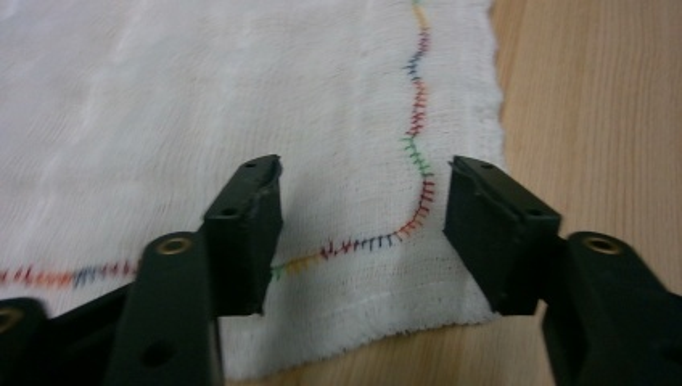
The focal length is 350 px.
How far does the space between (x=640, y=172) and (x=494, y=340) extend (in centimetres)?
8.7

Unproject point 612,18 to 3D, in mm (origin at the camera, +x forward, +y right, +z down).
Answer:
(151, 118, -76)

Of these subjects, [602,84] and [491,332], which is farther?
[602,84]

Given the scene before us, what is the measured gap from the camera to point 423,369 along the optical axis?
10.5 cm

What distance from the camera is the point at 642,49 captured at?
0.14 metres

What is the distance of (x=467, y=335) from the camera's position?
9.0cm

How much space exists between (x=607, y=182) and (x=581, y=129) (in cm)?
2.2

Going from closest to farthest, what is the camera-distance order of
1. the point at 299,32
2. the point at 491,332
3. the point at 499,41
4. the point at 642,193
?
the point at 491,332, the point at 642,193, the point at 499,41, the point at 299,32

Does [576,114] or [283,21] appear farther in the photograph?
[283,21]

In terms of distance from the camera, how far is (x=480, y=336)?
0.09m

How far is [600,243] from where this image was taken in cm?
7.3

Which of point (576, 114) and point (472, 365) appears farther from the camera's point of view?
point (576, 114)

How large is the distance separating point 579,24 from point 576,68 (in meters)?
0.03

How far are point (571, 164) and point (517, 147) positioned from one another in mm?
20

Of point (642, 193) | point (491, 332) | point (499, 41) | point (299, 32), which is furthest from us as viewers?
point (299, 32)

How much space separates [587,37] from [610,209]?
0.08 metres

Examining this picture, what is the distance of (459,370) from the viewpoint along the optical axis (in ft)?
0.34

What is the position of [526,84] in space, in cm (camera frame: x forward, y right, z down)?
(13.6, 7.3, -4.3)

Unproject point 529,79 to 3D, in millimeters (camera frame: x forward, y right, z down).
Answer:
(137, 74, -45)

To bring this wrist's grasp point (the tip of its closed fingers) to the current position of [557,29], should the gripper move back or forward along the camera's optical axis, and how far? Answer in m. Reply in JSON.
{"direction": "forward", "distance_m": 0.035}

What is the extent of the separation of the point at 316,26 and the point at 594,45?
12.0cm

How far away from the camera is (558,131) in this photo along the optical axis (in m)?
0.13

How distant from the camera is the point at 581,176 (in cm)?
12.1

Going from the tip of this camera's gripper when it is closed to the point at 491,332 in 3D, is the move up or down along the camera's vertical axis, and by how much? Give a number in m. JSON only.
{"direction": "down", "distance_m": 0.034}

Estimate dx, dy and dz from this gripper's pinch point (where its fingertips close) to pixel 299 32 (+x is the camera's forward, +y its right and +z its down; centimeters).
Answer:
(5.3, -2.9, -7.8)

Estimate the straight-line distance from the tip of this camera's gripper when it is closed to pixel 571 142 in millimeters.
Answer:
79

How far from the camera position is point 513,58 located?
0.461ft
